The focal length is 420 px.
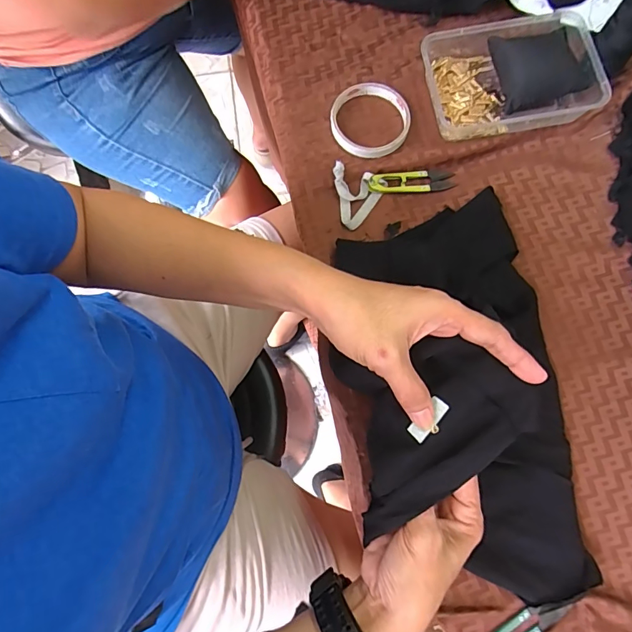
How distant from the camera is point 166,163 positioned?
0.63m

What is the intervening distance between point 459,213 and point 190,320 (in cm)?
33.1

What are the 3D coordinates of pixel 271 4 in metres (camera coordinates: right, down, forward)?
(-0.051, -0.363, 0.485)

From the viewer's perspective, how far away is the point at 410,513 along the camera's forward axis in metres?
0.28

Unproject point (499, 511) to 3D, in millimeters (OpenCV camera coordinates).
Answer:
(167, 178, 377)

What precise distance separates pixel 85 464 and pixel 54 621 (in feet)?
0.26

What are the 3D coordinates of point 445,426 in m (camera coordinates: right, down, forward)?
(0.089, 0.076, 0.284)

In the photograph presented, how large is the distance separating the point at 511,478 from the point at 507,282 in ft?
0.61

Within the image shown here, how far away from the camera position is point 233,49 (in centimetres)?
81.7

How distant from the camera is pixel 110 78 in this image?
58.4 cm

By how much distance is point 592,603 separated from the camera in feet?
1.20

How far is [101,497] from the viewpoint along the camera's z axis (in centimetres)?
27.4

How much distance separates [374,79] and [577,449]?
443 millimetres

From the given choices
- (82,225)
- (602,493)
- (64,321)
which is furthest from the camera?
(602,493)

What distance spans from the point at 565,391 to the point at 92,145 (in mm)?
699

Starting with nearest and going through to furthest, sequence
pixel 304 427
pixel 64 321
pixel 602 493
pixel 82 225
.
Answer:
1. pixel 64 321
2. pixel 82 225
3. pixel 602 493
4. pixel 304 427

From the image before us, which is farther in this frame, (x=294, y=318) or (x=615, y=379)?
(x=294, y=318)

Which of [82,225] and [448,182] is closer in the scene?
[82,225]

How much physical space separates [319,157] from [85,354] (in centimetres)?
30.7

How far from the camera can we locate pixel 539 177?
1.503ft

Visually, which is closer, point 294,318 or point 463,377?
point 463,377

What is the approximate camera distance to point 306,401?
41.29 inches

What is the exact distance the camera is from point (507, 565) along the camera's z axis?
36.8 centimetres
